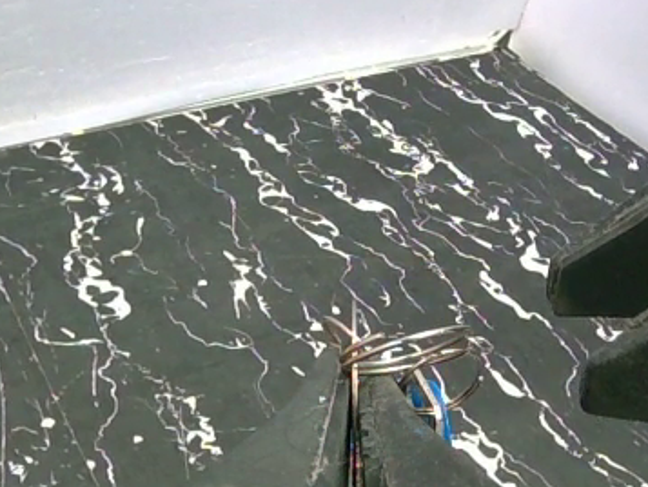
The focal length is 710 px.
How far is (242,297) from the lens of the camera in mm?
476

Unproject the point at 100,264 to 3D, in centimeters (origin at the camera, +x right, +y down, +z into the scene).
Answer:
(-14.8, 1.4, 48.1)

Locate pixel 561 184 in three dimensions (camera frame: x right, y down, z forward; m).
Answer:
(0.214, -0.053, 0.632)

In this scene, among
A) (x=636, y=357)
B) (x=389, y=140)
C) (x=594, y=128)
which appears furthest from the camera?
(x=594, y=128)

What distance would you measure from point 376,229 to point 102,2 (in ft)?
0.907

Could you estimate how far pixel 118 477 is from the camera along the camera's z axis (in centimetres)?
36.7

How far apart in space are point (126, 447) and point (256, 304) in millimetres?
130

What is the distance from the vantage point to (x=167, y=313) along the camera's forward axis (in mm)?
456

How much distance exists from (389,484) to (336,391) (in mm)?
39

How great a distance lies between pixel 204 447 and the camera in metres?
0.386

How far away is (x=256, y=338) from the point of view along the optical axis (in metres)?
0.449

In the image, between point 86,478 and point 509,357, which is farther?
point 509,357

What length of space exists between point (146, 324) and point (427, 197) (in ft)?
0.846

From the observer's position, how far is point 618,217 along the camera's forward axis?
0.508ft

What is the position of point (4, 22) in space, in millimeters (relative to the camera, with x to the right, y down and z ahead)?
(-232, -160, 538)

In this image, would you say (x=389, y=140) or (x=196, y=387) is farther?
(x=389, y=140)

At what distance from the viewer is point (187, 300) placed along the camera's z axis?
0.466 m

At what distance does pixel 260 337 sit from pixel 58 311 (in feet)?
0.409

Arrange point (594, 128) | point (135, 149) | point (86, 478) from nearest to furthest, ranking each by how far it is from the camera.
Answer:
point (86, 478), point (135, 149), point (594, 128)

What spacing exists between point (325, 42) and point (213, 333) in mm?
375

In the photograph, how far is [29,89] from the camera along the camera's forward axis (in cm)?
57.5

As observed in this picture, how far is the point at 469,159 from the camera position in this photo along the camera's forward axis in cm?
64.2

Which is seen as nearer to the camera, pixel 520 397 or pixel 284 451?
pixel 284 451
